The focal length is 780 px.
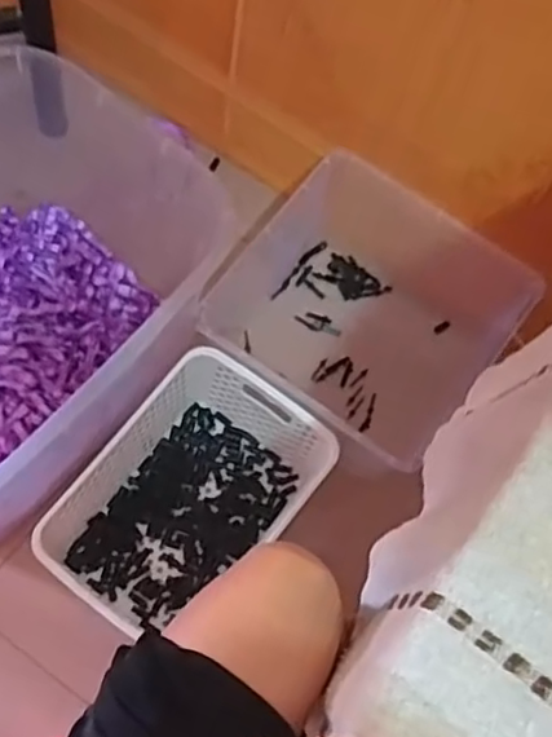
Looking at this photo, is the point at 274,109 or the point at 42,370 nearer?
the point at 42,370

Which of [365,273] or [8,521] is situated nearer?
[8,521]

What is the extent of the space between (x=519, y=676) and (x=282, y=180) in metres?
0.818

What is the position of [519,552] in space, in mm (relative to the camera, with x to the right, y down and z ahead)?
(133, 103, 436)

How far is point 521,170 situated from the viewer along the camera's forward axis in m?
0.888

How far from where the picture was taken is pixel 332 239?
3.619ft

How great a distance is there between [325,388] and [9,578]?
0.458 metres

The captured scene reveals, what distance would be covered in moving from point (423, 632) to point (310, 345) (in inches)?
25.48

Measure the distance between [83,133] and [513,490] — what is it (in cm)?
81.5

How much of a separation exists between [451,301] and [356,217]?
175 mm

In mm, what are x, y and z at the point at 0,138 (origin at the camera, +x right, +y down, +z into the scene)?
(-367, -299, 1057)

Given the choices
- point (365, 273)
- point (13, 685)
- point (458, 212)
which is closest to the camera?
point (13, 685)

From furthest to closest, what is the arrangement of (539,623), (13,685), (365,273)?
(365,273) > (13,685) > (539,623)

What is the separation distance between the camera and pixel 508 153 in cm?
88.6

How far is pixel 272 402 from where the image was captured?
895 mm

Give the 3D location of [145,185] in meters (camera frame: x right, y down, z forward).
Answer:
(-0.177, -0.237, 1.073)

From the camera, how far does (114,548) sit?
2.875 feet

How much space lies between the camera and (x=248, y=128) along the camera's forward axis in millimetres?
1071

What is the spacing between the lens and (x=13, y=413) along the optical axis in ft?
2.807

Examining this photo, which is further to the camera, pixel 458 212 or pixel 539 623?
pixel 458 212

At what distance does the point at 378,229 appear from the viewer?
3.674 feet

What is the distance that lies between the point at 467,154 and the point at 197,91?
383mm

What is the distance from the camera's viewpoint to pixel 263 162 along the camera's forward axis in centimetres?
110.2
